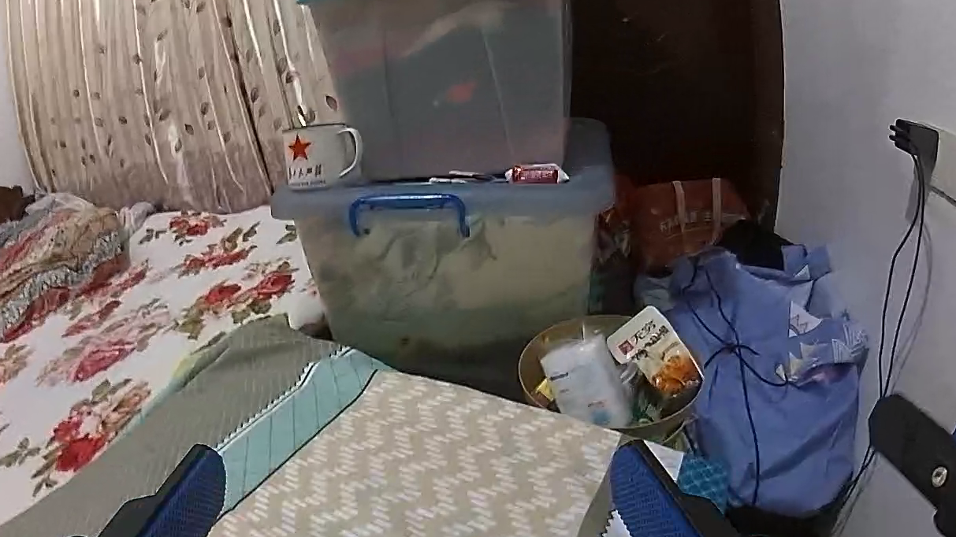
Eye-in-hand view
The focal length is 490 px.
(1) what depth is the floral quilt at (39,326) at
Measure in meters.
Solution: ~1.069 meters
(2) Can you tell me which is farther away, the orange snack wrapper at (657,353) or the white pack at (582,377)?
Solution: the orange snack wrapper
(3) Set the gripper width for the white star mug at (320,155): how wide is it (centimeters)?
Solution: ~10.9 centimeters
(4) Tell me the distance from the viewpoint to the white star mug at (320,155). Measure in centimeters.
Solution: ~61.7 centimeters
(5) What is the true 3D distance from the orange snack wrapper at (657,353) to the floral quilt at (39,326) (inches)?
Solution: ~58.1 inches
